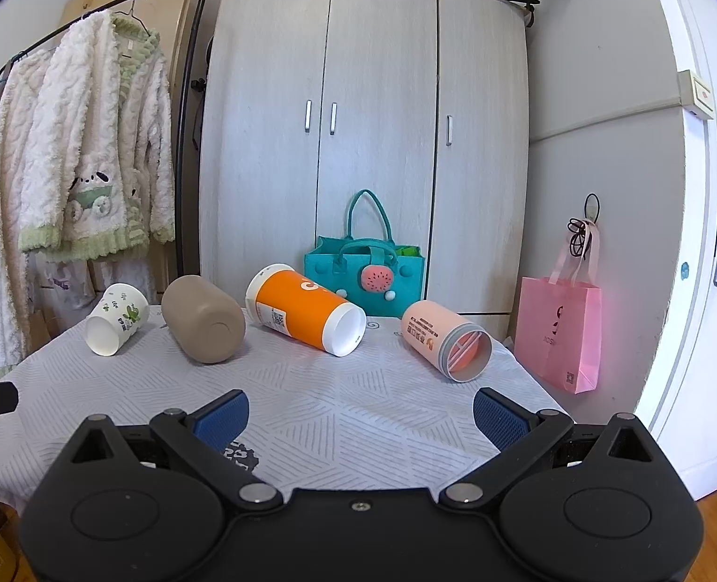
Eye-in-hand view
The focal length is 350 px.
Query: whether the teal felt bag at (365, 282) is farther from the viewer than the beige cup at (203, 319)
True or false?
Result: true
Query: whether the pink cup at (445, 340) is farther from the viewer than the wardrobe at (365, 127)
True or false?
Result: false
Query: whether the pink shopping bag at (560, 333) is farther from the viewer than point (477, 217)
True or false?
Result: false
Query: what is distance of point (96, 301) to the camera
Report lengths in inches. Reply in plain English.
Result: Point (96, 301) lies at roughly 42.9 inches from the camera.
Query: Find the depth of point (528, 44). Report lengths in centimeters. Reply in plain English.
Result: From the lens, point (528, 44) is about 97.0 centimeters away.
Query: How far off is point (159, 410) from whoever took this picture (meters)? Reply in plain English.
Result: Point (159, 410) lies at roughly 0.249 meters from the camera.
